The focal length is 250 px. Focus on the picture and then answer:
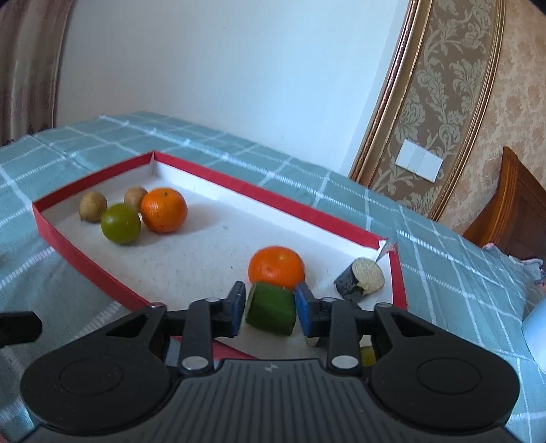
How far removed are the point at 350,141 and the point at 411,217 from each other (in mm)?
403

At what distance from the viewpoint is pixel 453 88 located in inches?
22.93

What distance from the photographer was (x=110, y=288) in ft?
0.456

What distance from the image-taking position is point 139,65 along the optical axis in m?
0.678

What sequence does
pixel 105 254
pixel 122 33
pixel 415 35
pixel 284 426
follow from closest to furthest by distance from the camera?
pixel 284 426 < pixel 105 254 < pixel 415 35 < pixel 122 33

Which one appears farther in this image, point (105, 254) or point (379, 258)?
point (379, 258)

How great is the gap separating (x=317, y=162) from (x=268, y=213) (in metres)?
0.610

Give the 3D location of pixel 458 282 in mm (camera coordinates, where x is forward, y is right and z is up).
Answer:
(316, 295, -88)

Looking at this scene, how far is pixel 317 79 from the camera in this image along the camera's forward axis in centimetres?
70.2

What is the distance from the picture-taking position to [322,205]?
1.278ft

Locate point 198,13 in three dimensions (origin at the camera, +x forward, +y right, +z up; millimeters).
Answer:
(590, -236, 698)

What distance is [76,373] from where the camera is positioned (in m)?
0.041

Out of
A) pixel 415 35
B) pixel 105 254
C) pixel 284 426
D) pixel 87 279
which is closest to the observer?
pixel 284 426

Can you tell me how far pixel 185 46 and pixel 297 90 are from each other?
0.405 m

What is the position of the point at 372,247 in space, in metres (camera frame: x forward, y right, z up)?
(0.274, 0.115, -0.023)

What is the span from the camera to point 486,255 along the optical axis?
487 millimetres

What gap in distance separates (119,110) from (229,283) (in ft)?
2.991

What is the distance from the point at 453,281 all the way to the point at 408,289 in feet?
0.414

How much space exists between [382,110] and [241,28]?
509mm

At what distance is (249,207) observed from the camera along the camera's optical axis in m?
0.293

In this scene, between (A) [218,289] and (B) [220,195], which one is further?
(B) [220,195]

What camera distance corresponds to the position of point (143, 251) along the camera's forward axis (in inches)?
7.81
